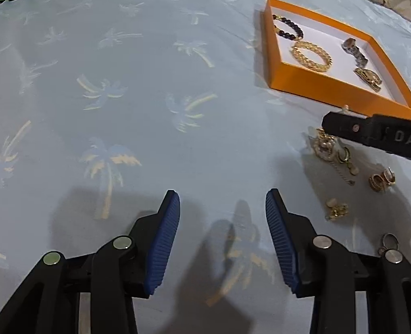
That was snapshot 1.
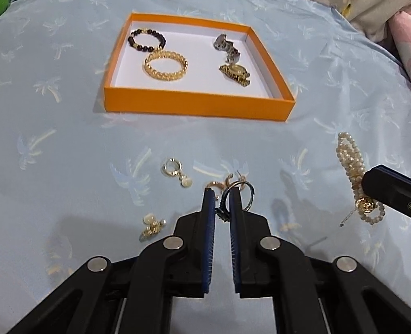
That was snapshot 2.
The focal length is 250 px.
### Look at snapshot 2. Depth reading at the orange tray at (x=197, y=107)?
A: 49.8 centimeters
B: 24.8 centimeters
B

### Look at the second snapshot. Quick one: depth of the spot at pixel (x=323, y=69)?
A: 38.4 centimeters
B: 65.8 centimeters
A

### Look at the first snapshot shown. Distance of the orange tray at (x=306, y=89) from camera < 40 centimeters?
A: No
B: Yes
B

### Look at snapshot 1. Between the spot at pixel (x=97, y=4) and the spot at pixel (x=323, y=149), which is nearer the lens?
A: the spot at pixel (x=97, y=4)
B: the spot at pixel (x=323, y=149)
B

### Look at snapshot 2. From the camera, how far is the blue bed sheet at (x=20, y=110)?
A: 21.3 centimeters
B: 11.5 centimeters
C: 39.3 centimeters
A

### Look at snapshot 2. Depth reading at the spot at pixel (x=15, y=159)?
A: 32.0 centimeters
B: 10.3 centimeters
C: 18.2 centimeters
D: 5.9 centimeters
C

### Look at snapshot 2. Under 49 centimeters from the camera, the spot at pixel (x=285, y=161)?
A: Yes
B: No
A

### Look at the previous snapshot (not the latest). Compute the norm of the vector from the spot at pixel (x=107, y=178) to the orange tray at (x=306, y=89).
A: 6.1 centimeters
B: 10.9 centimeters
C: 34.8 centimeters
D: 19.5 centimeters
D

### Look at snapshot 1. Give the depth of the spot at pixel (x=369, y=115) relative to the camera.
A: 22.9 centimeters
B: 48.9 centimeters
A

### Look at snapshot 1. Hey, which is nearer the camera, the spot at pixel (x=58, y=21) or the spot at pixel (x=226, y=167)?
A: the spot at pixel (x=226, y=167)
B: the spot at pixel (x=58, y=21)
A

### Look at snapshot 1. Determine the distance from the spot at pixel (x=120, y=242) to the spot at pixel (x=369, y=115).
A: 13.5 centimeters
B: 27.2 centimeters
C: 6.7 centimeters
B

